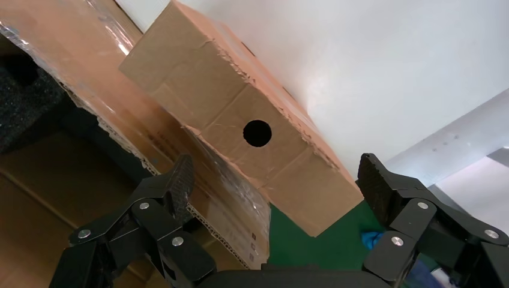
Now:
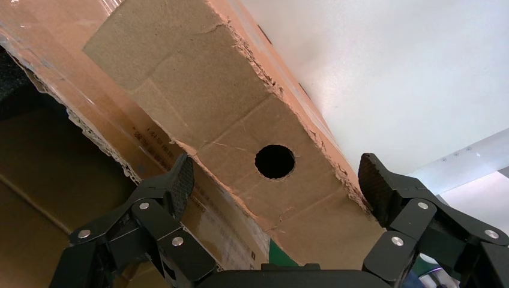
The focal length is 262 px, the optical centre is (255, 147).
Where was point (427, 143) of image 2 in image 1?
[404, 129]
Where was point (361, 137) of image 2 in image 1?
[345, 129]
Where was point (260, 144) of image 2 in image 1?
[245, 120]
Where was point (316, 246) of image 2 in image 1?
[298, 202]
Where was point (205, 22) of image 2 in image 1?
[198, 41]
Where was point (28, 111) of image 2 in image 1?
[50, 134]
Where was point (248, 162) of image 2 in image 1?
[238, 136]
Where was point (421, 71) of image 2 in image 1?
[388, 66]
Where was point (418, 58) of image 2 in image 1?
[383, 55]
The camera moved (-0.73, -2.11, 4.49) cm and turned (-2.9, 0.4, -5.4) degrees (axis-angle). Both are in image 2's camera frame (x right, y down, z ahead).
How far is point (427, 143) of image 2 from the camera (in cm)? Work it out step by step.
Match in image 1: (404, 129)
Lens distortion: small
Corrected for the turn = (404, 129) rotated by (2.9, -0.4, 5.4) degrees = (404, 130)
Shift in x = 404 - 427 = -23 px
Pixels from centre = 404 - 255 = 149 px
Depth = (focal length × move right - pixels from centre × move ahead) / shift = (262 × (-0.73) - 149 × 4.49) / (-23) = (-191.26 - 669.01) / (-23) = -860.27 / (-23) = 37.4 cm
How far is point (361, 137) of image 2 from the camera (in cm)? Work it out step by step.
Match in image 1: (345, 129)
Lens distortion: small
Corrected for the turn = (345, 129) rotated by (2.9, -0.4, 5.4) degrees = (345, 124)
Shift in x = 345 - 361 = -16 px
Pixels from centre = 345 - 255 = 90 px
Depth = (focal length × move right - pixels from centre × move ahead) / shift = (262 × (-0.73) - 90 × 4.49) / (-16) = (-191.26 - 404.1) / (-16) = -595.36 / (-16) = 37.2 cm
